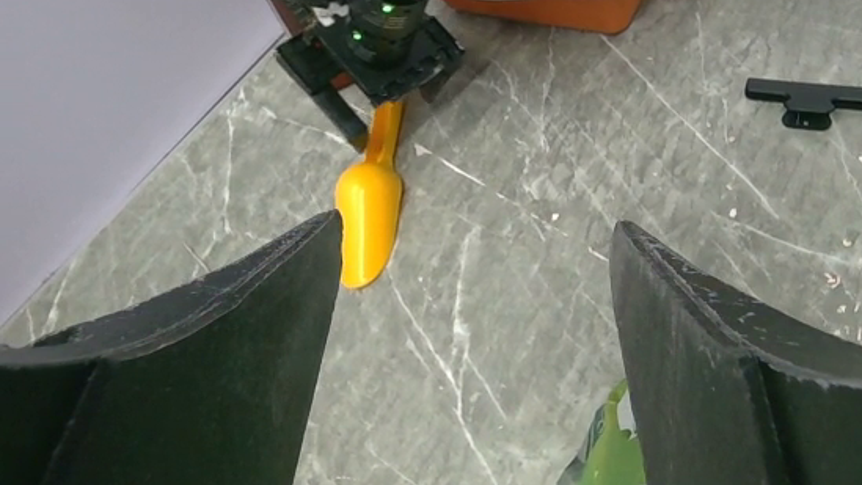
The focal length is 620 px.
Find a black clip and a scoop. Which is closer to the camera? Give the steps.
Black clip: at (810, 104), depth ~ 48.4 cm
Scoop: at (368, 190), depth ~ 55.8 cm
Depths: 48.4 < 55.8
Closer to the camera: black clip
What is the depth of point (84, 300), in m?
0.649
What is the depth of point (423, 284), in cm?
53.0
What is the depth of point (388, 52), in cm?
48.7
